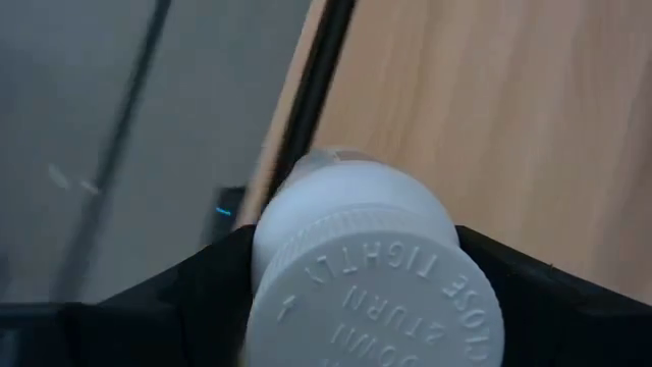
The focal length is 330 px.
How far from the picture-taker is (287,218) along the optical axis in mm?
84

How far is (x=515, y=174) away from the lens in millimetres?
215

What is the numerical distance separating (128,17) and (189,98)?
497mm

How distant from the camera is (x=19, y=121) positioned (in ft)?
4.780

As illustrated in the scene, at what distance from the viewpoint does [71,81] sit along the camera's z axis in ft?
4.662

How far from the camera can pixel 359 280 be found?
0.064m

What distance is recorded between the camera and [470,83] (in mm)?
226

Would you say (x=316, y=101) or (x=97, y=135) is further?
(x=97, y=135)

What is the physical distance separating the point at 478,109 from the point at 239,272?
20.0 centimetres

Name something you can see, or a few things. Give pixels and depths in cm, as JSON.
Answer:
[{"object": "white-capped bottle", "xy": [368, 275], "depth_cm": 6.4}]

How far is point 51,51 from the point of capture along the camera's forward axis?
4.788 feet

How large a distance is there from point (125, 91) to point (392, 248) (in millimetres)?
1605

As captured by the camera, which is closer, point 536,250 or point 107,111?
point 536,250

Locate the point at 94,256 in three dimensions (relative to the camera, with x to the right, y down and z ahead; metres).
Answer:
(-0.938, 0.279, 1.311)

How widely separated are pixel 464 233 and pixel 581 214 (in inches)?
6.20

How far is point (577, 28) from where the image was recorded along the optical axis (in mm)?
215

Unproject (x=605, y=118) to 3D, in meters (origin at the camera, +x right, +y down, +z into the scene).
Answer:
(0.176, -0.043, 0.207)
